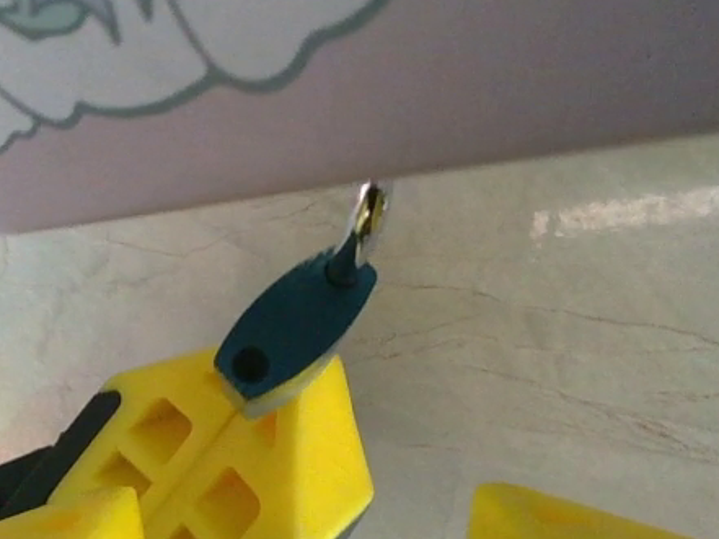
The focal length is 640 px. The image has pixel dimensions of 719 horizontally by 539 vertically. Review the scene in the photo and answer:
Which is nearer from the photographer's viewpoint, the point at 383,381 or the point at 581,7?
the point at 581,7

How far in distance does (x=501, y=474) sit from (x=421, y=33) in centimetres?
12.0

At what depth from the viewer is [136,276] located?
0.198 meters

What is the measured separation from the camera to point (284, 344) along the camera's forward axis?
0.111m

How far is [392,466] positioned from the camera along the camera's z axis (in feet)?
0.654

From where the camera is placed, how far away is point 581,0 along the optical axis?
102 mm

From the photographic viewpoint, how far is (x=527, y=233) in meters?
0.130

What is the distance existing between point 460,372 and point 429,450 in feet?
0.119

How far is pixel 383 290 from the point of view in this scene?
15.6 cm

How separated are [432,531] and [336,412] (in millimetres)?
111

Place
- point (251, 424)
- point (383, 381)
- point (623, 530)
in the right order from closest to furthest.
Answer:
point (623, 530) < point (251, 424) < point (383, 381)

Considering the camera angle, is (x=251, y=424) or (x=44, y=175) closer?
(x=251, y=424)

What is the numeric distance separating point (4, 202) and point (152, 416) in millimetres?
129

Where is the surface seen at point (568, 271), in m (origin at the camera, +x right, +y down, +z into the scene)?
(0.041, 0.000, 0.131)

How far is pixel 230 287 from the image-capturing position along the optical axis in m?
0.181

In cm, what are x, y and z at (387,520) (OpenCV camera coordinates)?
(0.9, 8.6, 22.0)

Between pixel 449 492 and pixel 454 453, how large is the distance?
0.77 inches

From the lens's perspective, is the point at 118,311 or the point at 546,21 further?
the point at 118,311

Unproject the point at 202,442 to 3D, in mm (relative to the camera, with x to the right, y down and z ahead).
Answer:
(-29, 32, 114)

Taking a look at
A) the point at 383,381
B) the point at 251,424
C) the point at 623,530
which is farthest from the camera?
the point at 383,381

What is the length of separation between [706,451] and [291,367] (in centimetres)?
9.5

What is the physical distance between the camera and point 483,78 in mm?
115

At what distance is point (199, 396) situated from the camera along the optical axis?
0.118 meters
